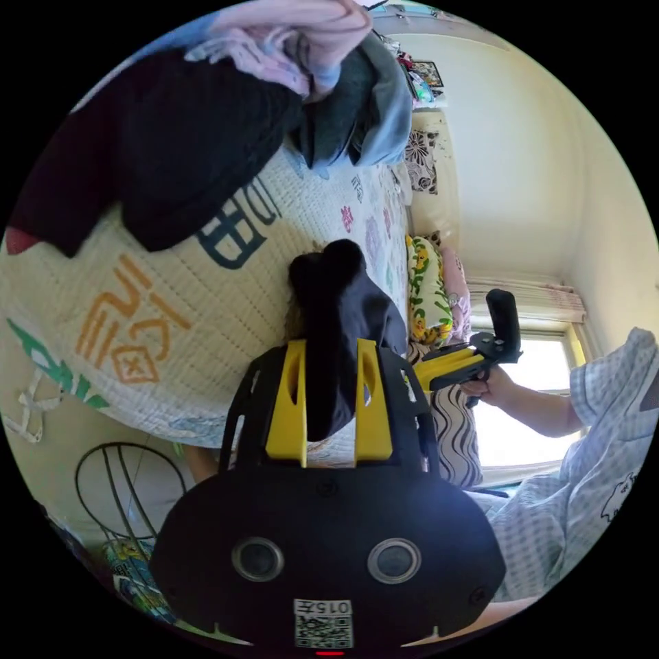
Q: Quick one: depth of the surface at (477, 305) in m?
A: 1.418 meters.
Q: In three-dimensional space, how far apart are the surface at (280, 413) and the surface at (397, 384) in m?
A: 0.054 meters.
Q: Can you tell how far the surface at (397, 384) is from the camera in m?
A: 0.086 meters.
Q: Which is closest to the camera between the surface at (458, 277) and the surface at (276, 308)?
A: The surface at (276, 308).
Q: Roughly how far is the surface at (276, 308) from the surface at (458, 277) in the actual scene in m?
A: 1.391 meters.
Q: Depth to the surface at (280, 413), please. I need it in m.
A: 0.073 meters.
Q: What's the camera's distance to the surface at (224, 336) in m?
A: 0.092 meters.
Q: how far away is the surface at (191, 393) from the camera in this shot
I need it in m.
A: 0.087 meters.
